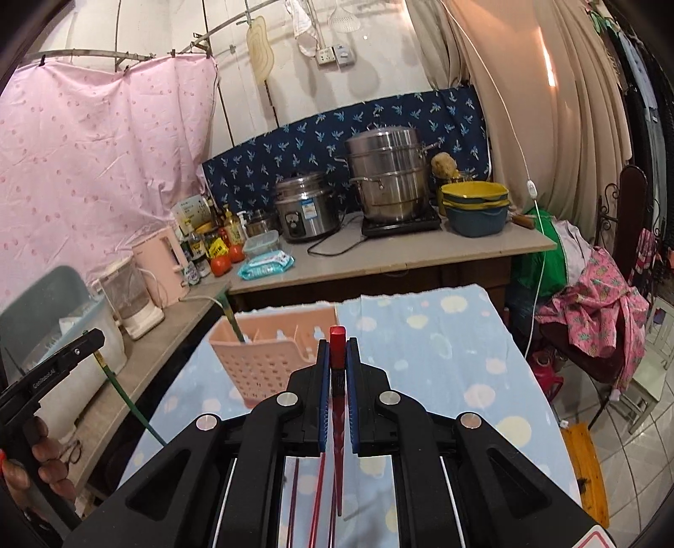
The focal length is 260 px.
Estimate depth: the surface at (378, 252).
approximately 806 millimeters
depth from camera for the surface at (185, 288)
approximately 811 millimeters
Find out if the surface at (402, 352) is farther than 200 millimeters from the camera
yep
